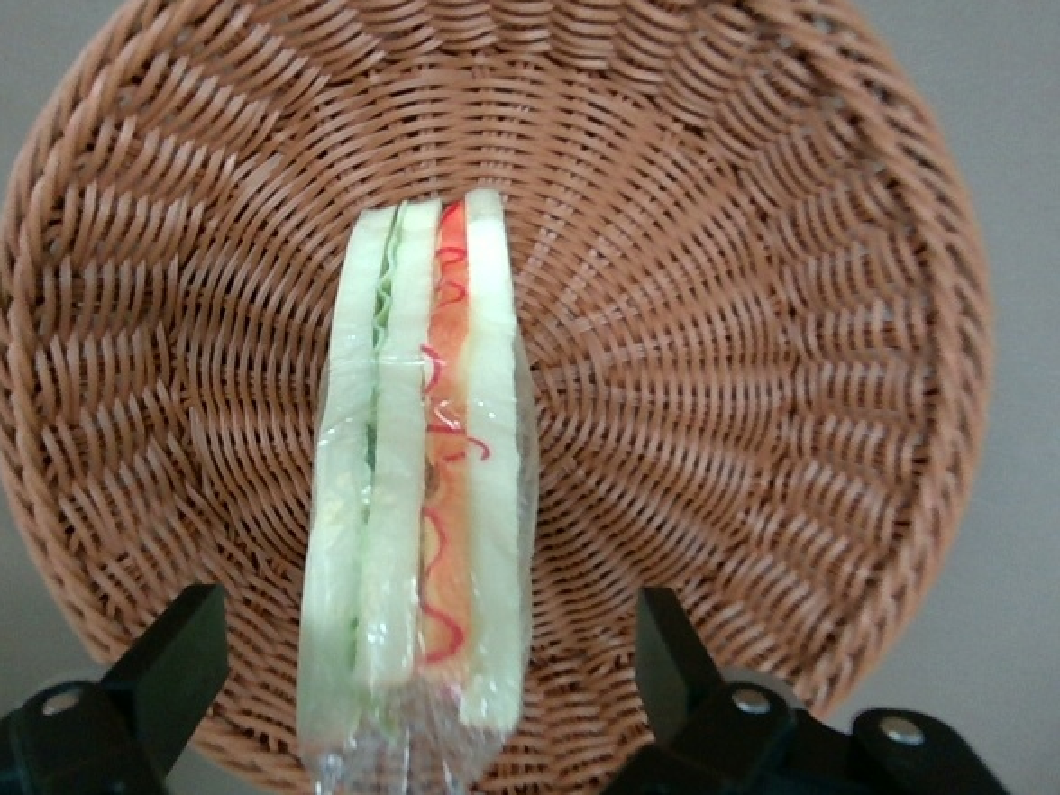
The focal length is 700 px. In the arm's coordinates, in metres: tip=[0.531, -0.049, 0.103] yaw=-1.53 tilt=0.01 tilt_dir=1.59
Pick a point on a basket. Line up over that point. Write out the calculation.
Basket: pixel (772, 292)
Going straight down, the gripper lands at: (436, 597)
Offset right in the image ≈ 0.110 m
Offset up in the image ≈ 0.066 m
Image right, in the arm's axes = (cos(yaw), sin(yaw)) = (cos(-1.53), sin(-1.53)) = (0.041, -0.999)
Image up, in the arm's axes = (-sin(yaw), cos(yaw)) = (0.999, 0.041)
Move = offset right × image right + offset up × image up = 0.110 × (0.041, -0.999) + 0.066 × (0.999, 0.041) = (0.070, -0.107) m
Goal = tip + move = (0.531, -0.049) + (0.070, -0.107) = (0.601, -0.156) m
Distance to move = √(0.070² + (-0.107)²) = 0.128 m
Already lined up (within 0.02 m)? 0.128 ≥ 0.02, so no
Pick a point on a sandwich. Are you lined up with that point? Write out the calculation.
Sandwich: pixel (420, 493)
Going straight down, the gripper lands at: (436, 597)
Offset right in the image ≈ -0.002 m
Offset up in the image ≈ 0.026 m
Image right, in the arm's axes = (cos(yaw), sin(yaw)) = (cos(-1.53), sin(-1.53)) = (0.041, -0.999)
Image up, in the arm's axes = (-sin(yaw), cos(yaw)) = (0.999, 0.041)
Move = offset right × image right + offset up × image up = -0.002 × (0.041, -0.999) + 0.026 × (0.999, 0.041) = (0.026, 0.003) m
Goal = tip + move = (0.531, -0.049) + (0.026, 0.003) = (0.557, -0.046) m
Distance to move = √(0.026² + 0.003²) = 0.026 m
Lined up (within 0.02 m)? 0.026 ≥ 0.02, so no
